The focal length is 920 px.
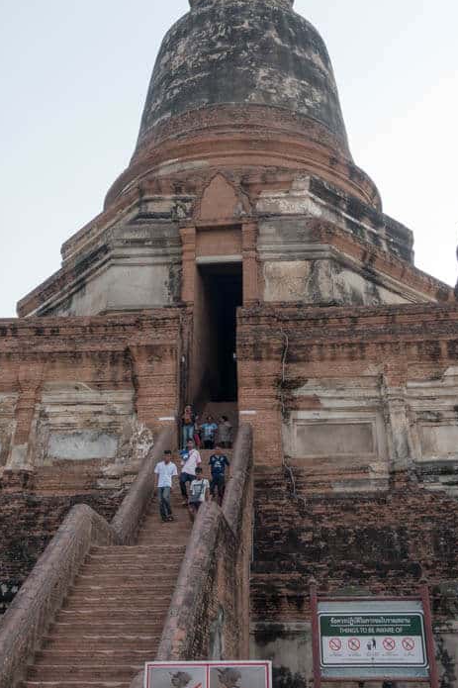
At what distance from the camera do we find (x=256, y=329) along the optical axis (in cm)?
1615

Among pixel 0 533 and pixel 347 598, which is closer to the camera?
pixel 347 598

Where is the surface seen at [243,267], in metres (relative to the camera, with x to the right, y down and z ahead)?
(0.32, -1.65, 19.75)

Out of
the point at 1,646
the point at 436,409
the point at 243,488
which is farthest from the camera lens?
the point at 436,409

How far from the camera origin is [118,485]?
1557 cm

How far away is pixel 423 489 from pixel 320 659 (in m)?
6.53

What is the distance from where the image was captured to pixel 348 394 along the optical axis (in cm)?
1606

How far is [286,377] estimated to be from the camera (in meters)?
16.1

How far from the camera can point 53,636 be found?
31.8 ft

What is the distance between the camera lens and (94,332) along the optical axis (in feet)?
55.6

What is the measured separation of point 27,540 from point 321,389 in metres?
5.53

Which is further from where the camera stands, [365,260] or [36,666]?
[365,260]

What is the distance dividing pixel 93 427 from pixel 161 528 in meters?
3.52

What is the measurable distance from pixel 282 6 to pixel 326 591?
2115cm

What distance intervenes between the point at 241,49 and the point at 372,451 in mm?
14963

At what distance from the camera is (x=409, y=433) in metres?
15.6

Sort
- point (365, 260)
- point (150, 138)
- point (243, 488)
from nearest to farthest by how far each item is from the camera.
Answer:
point (243, 488)
point (365, 260)
point (150, 138)

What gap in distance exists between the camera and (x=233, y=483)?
13.0 metres

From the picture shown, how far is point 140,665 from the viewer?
895 centimetres

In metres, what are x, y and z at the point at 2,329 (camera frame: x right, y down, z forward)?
(-4.26, -0.28, 17.24)

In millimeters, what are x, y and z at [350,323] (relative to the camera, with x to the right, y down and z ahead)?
(2190, -380, 16576)

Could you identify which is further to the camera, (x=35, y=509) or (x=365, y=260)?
(x=365, y=260)

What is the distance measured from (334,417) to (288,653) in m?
4.55
